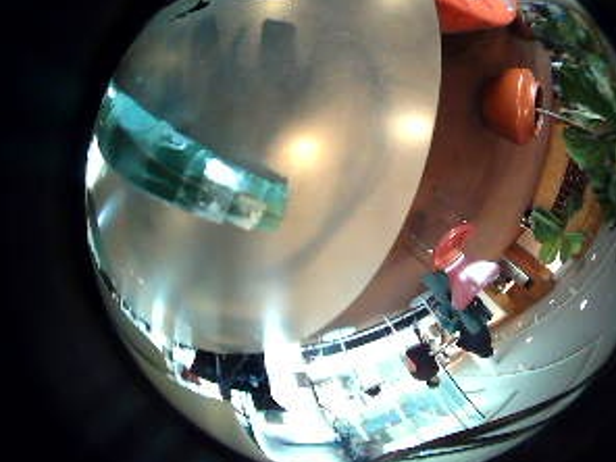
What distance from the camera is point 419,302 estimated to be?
2.396 meters

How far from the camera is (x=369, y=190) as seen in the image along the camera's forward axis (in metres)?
0.099

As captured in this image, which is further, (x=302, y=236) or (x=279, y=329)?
(x=279, y=329)

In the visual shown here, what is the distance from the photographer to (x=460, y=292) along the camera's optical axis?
0.734m

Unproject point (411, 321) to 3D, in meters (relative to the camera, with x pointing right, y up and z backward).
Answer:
(1.846, -1.962, -2.526)

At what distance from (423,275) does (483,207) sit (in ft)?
4.232

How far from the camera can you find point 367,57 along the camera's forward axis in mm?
46

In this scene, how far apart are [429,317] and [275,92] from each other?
12.678ft

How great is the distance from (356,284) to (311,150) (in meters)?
0.149

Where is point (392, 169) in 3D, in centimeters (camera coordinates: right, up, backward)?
(5.6, 4.2, -9.0)

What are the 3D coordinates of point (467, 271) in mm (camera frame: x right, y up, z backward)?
(1119, -390, -764)

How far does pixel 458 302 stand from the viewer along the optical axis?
72.5 cm

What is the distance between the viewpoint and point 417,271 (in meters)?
1.689

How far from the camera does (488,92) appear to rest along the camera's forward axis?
0.931 feet

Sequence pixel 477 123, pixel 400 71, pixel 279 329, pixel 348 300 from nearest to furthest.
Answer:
1. pixel 400 71
2. pixel 348 300
3. pixel 279 329
4. pixel 477 123

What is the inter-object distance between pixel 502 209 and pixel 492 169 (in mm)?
1225

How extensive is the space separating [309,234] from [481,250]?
3.446 meters

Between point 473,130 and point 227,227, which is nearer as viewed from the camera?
point 227,227

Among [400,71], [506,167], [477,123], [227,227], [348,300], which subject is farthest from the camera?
[506,167]

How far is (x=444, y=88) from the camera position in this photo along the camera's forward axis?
17.14 inches

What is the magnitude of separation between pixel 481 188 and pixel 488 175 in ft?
0.544

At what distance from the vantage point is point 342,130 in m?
0.074
